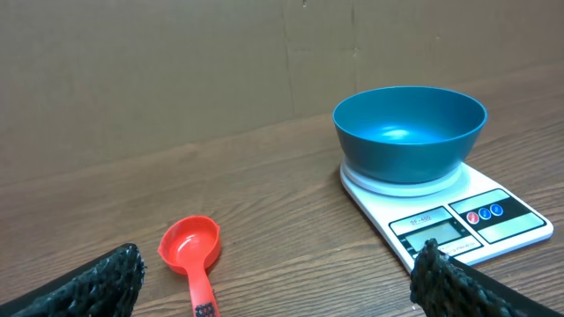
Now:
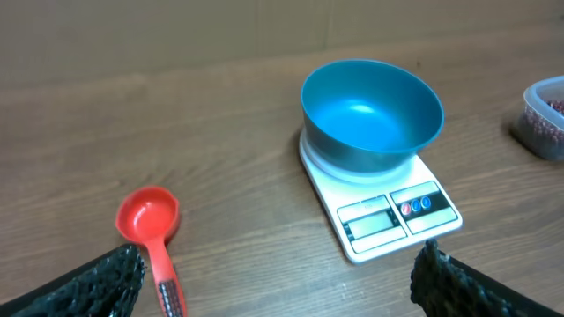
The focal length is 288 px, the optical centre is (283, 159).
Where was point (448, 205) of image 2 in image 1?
[527, 211]
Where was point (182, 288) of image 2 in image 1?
[222, 314]
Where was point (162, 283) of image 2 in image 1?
[200, 308]
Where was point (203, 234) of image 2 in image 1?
[245, 263]
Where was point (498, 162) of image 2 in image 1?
out of view
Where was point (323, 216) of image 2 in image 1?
[376, 236]
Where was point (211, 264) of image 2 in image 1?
[254, 292]
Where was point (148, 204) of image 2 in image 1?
[190, 233]
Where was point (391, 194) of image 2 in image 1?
[451, 204]
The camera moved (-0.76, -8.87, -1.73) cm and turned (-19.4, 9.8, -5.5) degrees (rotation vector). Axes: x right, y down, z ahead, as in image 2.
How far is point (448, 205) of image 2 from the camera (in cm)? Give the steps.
Match in image 1: (527, 211)
Lens distortion: small
With the camera's turn undone = (527, 211) rotated by (19.4, -9.8, 5.5) degrees = (449, 130)
Disparity in y = 130 - 205 = -75 px
Pixels from centre = 130 - 159 = -29 px
Depth = (focal length × move down - pixels from centre × move ahead) / disparity = (288 × (-8.87) - (-29) × (-1.73)) / (-75) = (-2554.56 - 50.17) / (-75) = -2604.73 / (-75) = 34.7 cm
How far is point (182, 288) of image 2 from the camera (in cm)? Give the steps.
Match in image 1: (222, 314)
Lens distortion: small
With the camera's turn undone = (222, 314) rotated by (19.4, -9.8, 5.5) degrees = (168, 201)
Disparity in y = 201 - 288 = -87 px
Pixels from centre = 201 - 159 = 42 px
Depth = (focal length × move down - pixels from centre × move ahead) / disparity = (288 × (-8.87) - 42 × (-1.73)) / (-87) = (-2554.56 - (-72.66)) / (-87) = -2481.9 / (-87) = 28.5 cm
